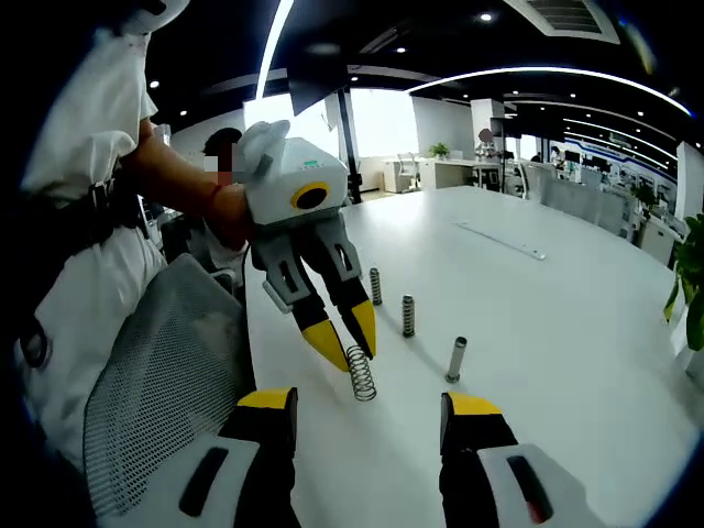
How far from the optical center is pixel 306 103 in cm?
88.1

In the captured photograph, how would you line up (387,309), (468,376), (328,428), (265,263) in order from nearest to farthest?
(265,263) → (328,428) → (468,376) → (387,309)

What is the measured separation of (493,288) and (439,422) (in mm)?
251

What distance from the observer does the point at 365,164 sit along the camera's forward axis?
4.325m

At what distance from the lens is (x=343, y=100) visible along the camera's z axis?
33.13 inches

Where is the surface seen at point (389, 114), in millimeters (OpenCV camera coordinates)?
(586, -3515, 3996)

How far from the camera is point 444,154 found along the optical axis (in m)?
3.749

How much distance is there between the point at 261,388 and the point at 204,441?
21.3 centimetres

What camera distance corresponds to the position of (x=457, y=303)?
0.334m

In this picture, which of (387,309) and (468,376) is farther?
(387,309)

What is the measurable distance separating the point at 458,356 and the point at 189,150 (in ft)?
15.318

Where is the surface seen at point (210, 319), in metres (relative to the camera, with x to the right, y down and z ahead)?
(-0.232, 0.058, 0.301)

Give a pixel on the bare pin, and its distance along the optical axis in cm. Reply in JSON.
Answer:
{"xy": [458, 360], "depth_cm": 20.7}

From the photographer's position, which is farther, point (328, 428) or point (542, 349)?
point (542, 349)

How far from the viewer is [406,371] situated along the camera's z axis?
0.802 feet

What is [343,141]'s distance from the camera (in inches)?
37.04

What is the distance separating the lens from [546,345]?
0.750 ft

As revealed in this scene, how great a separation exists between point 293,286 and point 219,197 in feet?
0.407
